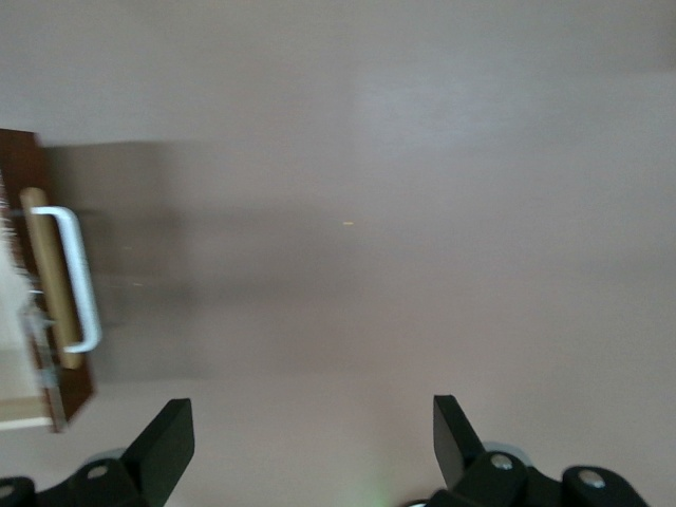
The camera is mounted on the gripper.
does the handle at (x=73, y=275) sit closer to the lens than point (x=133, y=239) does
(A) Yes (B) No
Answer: A
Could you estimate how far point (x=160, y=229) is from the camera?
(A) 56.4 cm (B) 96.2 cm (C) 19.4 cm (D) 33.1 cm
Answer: A
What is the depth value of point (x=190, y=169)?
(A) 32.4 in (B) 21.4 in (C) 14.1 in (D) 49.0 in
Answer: B
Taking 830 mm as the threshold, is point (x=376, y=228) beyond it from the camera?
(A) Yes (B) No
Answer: B
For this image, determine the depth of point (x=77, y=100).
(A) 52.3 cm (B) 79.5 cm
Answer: A
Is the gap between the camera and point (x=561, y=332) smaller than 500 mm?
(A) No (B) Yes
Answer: A
